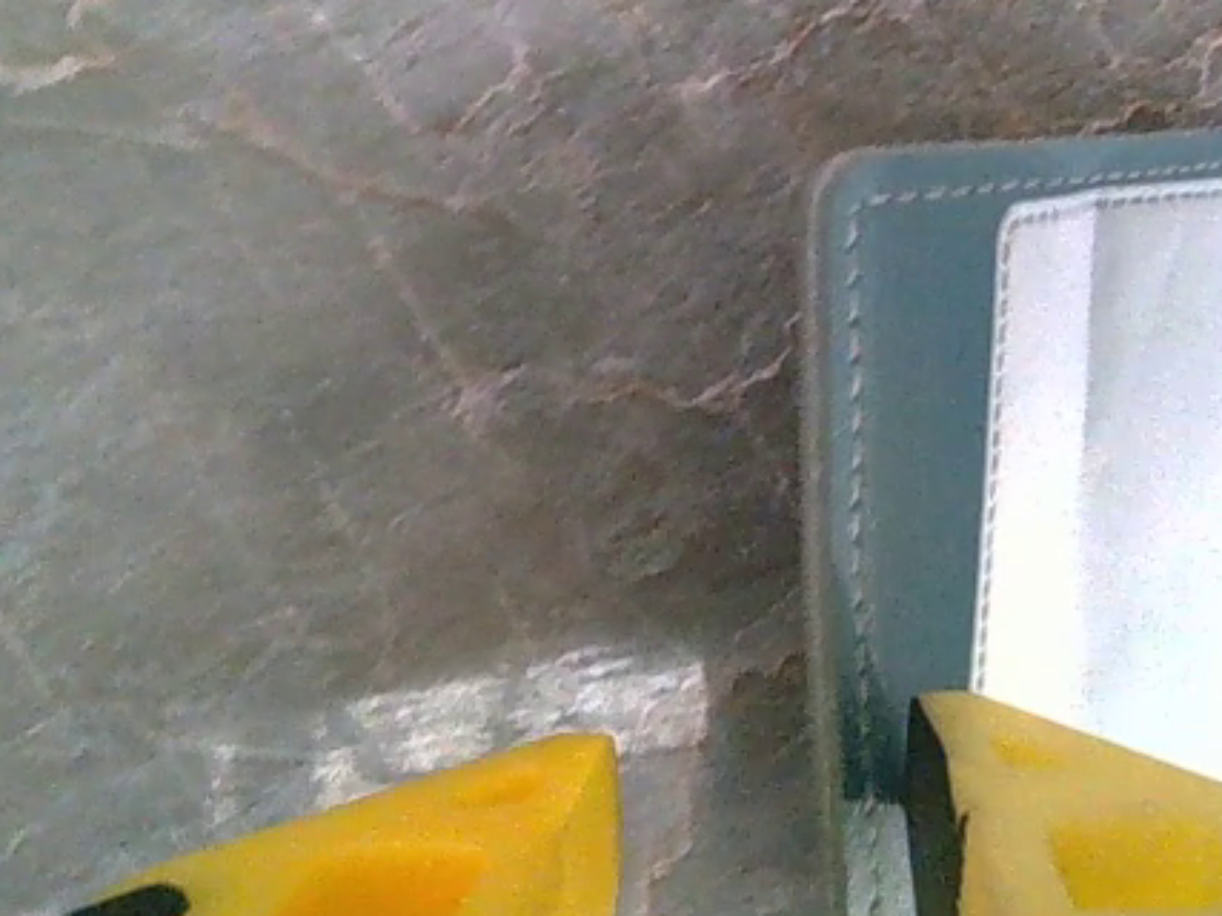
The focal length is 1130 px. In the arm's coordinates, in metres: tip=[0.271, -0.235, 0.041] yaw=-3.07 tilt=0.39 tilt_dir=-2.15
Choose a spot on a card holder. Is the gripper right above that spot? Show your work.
Card holder: pixel (1106, 453)
Going straight down, the gripper lands at: (695, 613)
Offset right in the picture ≈ 0.046 m
Offset up in the picture ≈ 0.016 m
Picture right, in the arm's axes = (cos(yaw), sin(yaw)) = (cos(-3.07), sin(-3.07)) = (-0.997, -0.072)
Picture up, in the arm's axes = (-sin(yaw), cos(yaw)) = (0.072, -0.997)
Move = offset right × picture right + offset up × picture up = 0.046 × (-0.997, -0.072) + 0.016 × (0.072, -0.997) = (-0.045, -0.019) m
Goal = tip + move = (0.271, -0.235) + (-0.045, -0.019) = (0.226, -0.254) m
Distance to move = √((-0.045)² + (-0.019)²) = 0.049 m
Lined up (within 0.02 m)? 0.049 ≥ 0.02, so no
